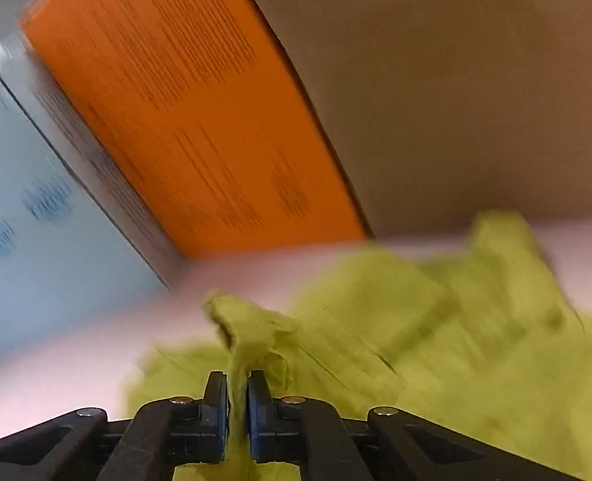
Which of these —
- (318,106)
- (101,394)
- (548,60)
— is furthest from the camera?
(101,394)

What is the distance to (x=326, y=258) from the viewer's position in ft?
1.103

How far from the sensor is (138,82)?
28.2 centimetres

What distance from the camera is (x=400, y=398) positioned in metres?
0.209

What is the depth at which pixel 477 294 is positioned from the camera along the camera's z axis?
0.722ft

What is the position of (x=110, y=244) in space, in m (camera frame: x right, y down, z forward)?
(-0.165, 0.002, 0.354)

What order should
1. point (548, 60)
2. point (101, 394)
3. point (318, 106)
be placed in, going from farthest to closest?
point (101, 394)
point (318, 106)
point (548, 60)

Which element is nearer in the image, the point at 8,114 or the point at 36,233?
the point at 8,114

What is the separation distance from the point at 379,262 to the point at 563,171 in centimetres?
13.6

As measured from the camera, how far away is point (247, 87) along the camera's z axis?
26.1cm

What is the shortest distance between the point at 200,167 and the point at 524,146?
0.768 feet

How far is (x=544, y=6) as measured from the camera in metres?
0.164

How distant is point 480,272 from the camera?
22.8 centimetres

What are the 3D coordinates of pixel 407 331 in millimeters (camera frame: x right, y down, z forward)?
(63, 49, 228)

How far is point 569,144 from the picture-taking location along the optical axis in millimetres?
212

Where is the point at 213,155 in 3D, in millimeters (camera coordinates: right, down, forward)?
(-61, -64, 312)

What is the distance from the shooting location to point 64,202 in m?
0.324

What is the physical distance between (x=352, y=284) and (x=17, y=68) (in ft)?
0.993

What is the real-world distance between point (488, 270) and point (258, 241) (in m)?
0.201

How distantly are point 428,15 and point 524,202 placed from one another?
0.440 feet

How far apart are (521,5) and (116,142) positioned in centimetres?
31.6

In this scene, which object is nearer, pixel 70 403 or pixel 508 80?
pixel 508 80
